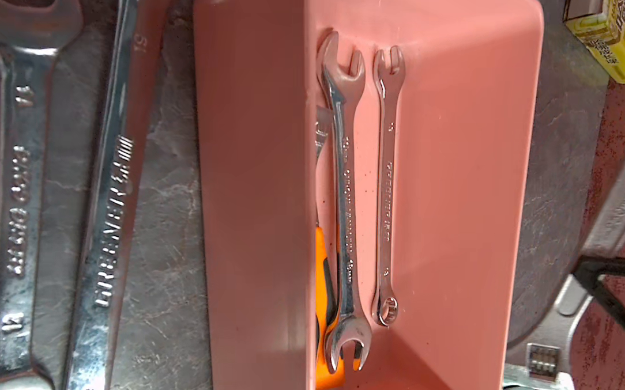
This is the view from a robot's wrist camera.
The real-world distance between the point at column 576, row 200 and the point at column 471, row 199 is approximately 45 centimetres.
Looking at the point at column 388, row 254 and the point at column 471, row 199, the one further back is the point at column 388, row 254.
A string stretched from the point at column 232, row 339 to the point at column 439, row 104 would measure 18 centimetres.
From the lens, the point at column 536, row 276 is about 49 centimetres away.
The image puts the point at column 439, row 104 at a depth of 25 centimetres.
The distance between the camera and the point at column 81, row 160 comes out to 15 centimetres.
